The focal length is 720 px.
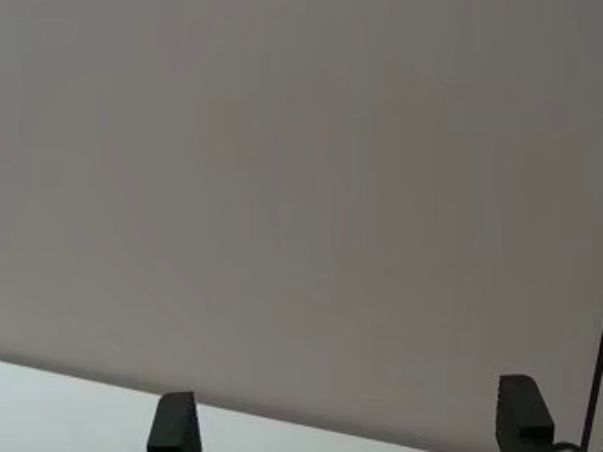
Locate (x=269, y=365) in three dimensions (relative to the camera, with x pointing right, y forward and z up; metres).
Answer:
(-0.023, 0.520, -0.101)

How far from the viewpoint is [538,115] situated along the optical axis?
16.25 inches

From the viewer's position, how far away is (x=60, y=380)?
1.726 feet

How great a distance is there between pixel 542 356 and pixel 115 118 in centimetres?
33.1

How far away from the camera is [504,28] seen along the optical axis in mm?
406

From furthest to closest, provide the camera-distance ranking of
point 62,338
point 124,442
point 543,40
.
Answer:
point 62,338 > point 124,442 > point 543,40

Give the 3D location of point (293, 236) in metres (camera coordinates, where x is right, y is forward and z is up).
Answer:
(-0.005, 0.486, -0.007)

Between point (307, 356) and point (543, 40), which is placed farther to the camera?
point (307, 356)

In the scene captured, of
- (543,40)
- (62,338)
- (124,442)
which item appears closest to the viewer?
(543,40)

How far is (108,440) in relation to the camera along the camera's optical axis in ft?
1.55

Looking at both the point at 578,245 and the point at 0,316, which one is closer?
the point at 578,245

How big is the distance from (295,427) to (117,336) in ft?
0.52

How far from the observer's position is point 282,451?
18.44 inches

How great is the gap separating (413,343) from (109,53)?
0.29 m

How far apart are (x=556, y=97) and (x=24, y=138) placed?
0.38m

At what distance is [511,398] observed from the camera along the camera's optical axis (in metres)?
0.17

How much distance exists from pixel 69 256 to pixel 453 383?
0.984 feet

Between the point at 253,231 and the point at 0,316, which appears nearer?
the point at 253,231

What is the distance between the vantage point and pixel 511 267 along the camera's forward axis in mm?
443

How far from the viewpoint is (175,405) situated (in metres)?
0.17

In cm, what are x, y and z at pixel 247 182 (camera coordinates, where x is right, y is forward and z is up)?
(-3.6, 48.6, 2.9)

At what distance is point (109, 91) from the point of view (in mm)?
502

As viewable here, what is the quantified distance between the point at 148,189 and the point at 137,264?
5.9cm
